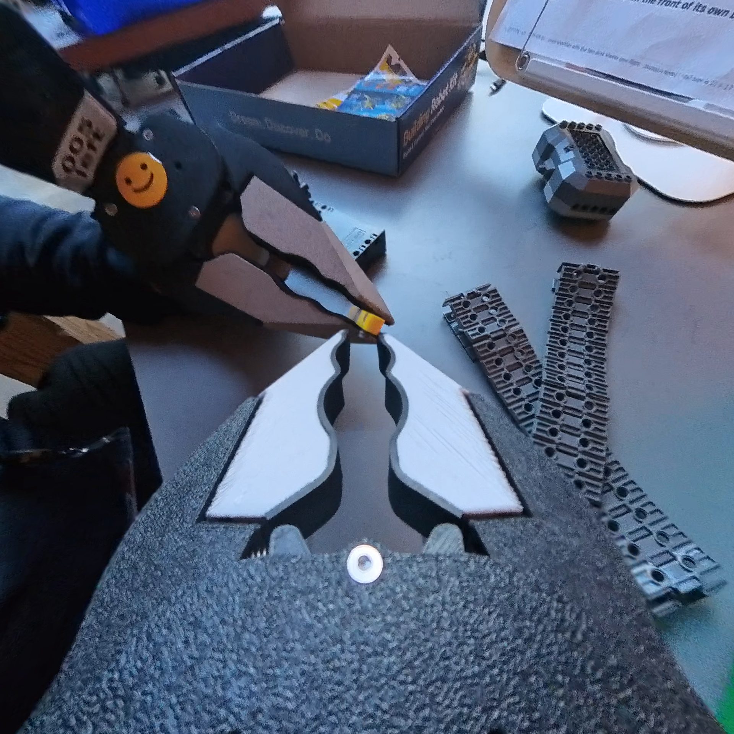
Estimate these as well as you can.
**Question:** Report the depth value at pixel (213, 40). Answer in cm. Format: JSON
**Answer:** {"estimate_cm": 54.1}

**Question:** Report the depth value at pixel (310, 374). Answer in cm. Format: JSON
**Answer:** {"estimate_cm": 10.6}

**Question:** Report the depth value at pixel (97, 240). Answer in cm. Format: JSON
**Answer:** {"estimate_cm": 23.7}

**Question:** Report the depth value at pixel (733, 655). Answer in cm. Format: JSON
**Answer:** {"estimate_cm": 13.8}

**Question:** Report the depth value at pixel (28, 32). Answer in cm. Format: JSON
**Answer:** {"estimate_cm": 9.2}

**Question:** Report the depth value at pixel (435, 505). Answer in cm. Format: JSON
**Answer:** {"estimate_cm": 6.5}

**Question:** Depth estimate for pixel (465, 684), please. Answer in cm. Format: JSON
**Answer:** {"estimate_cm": 4.0}

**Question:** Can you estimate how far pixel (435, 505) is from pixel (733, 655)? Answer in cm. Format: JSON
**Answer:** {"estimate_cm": 19.3}

